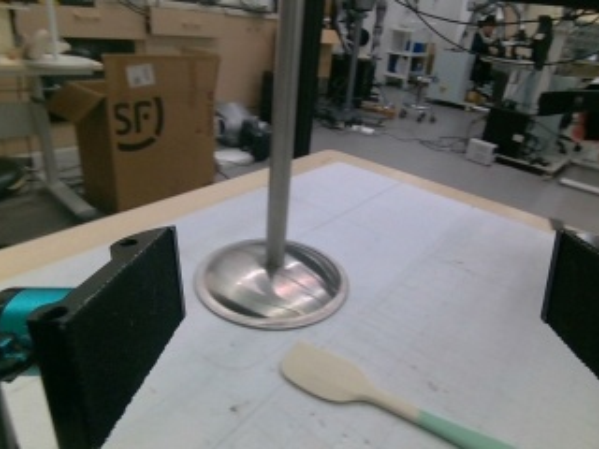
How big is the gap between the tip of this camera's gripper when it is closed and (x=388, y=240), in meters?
0.399

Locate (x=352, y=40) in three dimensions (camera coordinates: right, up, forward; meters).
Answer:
(0.502, 1.721, 3.758)

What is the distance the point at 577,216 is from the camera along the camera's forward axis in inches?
92.83

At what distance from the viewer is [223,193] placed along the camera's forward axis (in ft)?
1.912

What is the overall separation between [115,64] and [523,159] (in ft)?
9.512

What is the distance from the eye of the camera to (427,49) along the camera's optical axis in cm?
468.6

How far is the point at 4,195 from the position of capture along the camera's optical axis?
101.1cm

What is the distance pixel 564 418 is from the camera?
283 millimetres

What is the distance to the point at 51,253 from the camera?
412 millimetres

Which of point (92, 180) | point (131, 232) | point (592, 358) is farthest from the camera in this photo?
point (92, 180)

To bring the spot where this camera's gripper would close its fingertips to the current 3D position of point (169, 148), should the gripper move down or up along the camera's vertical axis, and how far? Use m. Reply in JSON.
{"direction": "up", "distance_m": 0.342}

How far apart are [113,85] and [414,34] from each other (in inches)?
158.54

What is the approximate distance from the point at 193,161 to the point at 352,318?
1727mm

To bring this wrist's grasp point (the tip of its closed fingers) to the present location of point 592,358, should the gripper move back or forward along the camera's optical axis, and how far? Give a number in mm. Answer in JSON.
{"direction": "back", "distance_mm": 32}

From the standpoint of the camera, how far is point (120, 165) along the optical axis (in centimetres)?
166.8

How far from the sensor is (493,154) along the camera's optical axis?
10.156 feet

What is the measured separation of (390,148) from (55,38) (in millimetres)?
2421

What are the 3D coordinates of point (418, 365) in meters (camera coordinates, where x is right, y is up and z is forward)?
(0.095, -0.113, 0.318)

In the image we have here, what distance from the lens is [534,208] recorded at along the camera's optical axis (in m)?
2.389

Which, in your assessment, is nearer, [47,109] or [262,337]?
[262,337]

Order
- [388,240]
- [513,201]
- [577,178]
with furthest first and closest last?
[577,178] → [513,201] → [388,240]

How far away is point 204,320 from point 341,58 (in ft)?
13.372

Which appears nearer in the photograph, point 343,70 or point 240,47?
point 240,47

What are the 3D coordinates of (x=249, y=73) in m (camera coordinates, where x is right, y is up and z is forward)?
(-0.401, 1.238, 3.358)

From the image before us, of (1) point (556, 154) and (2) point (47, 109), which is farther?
(1) point (556, 154)

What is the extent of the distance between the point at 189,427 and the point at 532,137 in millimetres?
3482

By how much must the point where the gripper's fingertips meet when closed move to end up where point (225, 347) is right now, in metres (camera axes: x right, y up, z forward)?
(-0.073, -0.088, 0.207)
